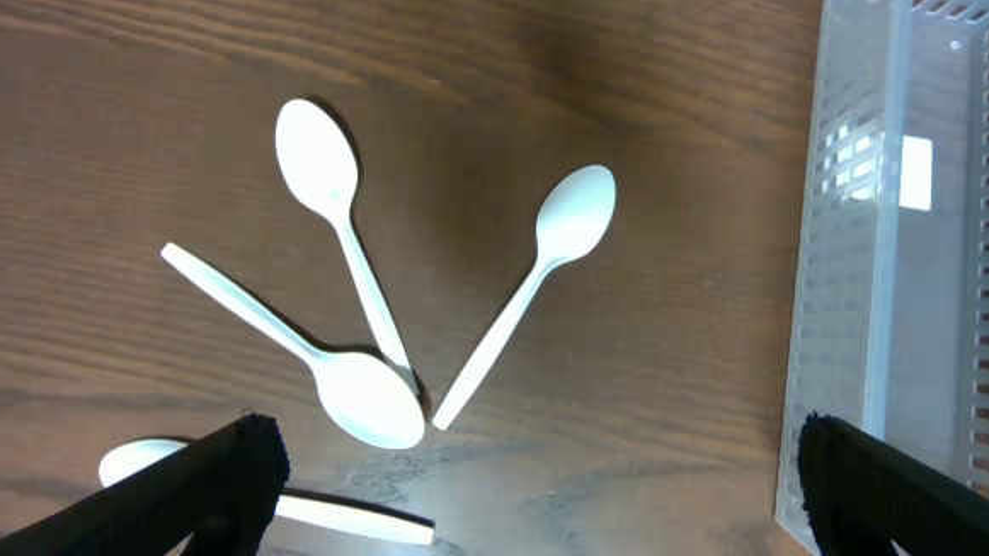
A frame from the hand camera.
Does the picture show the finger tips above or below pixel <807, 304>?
below
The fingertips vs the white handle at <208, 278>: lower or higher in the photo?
lower
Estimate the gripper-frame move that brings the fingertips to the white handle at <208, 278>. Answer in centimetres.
17 cm left; 7 cm down; 18 cm forward
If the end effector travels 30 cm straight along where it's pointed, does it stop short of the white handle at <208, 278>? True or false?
false
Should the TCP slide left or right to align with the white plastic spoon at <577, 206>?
right
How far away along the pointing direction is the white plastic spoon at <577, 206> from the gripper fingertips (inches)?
9 in
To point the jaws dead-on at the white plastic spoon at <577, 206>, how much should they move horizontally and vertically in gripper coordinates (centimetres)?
2 cm right; 4 cm down
